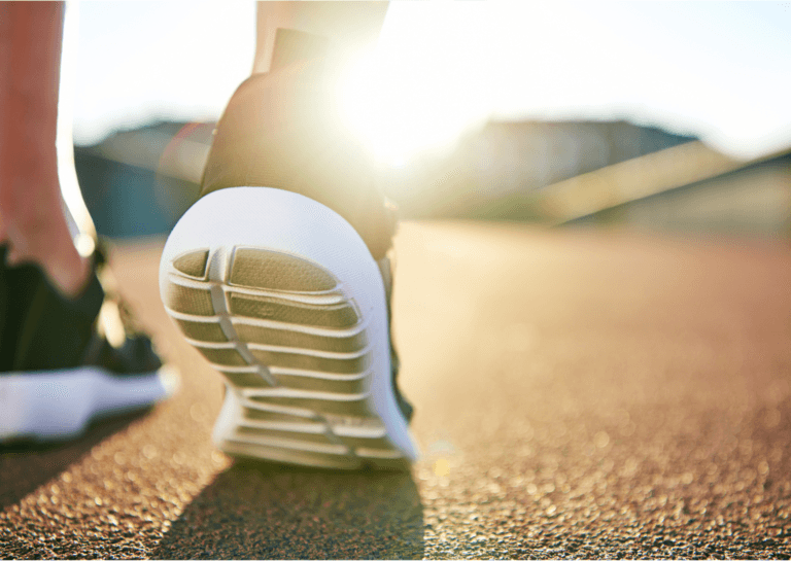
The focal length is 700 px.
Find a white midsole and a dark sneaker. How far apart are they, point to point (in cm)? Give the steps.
White midsole: pixel (302, 243), depth ≈ 26.2 cm
Dark sneaker: pixel (293, 279), depth ≈ 26.4 cm
Difference in the image plane ≈ 1.4 cm
Depth difference = 26.4 - 26.2 = 0.2 cm
Straight-line distance = √(difference in the image plane² + depth difference²) = √(1.4² + 0.2²) = 1.4 cm
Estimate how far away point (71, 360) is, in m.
0.346
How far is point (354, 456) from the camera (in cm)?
31.2
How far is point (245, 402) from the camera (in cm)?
31.3
